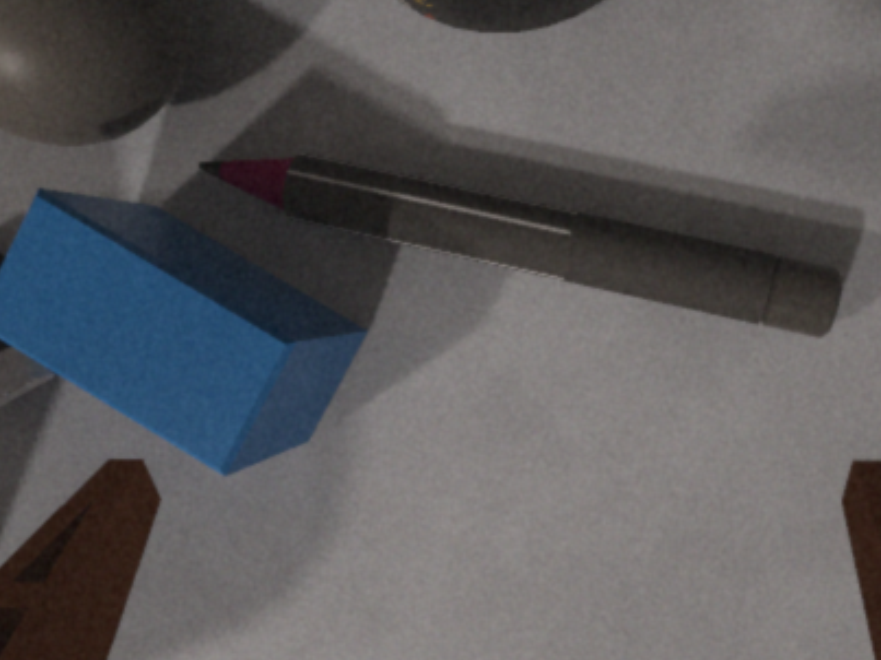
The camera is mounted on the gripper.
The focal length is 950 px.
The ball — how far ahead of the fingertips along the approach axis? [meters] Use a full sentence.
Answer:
The along-axis distance from the fingertips to the ball works out to 0.07 metres.
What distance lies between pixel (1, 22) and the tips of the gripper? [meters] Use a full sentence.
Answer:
The gap between the jaw tips and pixel (1, 22) is about 0.11 metres.
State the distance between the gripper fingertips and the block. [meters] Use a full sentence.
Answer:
The distance from the fingertips to the block is 0.07 metres.
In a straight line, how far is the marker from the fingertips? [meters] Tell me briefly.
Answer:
The marker sits 0.06 metres from the gripper's fingertips.
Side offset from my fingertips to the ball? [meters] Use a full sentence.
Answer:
For the fingers to line up with the ball, the hand should shift 0.07 metres left.
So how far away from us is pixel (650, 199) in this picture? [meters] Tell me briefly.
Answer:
Pixel (650, 199) sits 0.17 metres from the camera.
